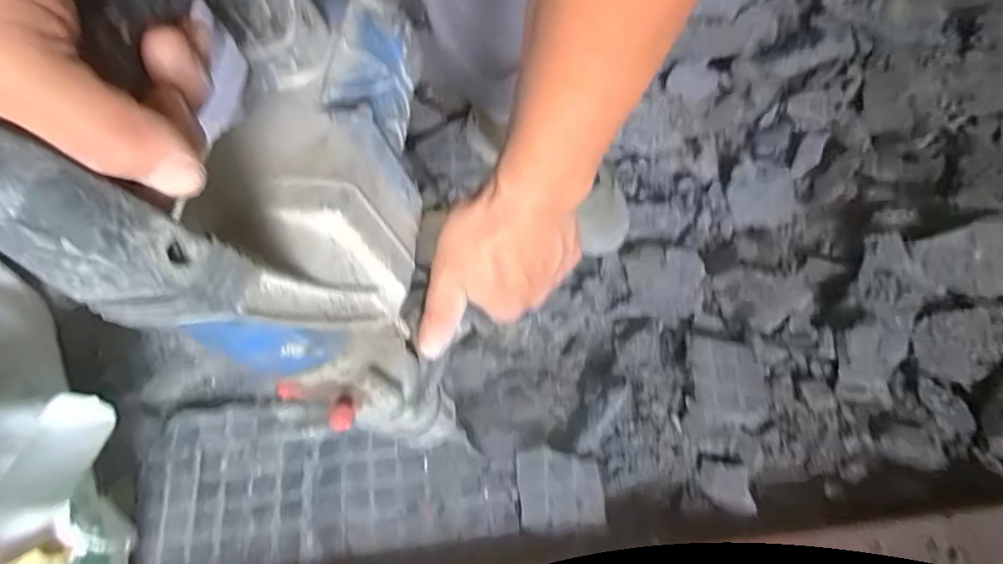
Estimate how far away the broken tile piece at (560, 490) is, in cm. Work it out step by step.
Edges: (517, 491), (603, 491)
Real size ≈ 8.4 cm
Size in pixels = 603 - 517 = 86 px
Focal length ≈ 540 px
Distance = focal length * real size / size in pixels = 540 * 8.4 / 86 = 52.7 cm
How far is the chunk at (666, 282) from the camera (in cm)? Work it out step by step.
Edges: (625, 274), (706, 274)
Real size ≈ 9.0 cm
Size in pixels = 706 - 625 = 81 px
Distance = focal length * real size / size in pixels = 540 * 9.0 / 81 = 60.0 cm
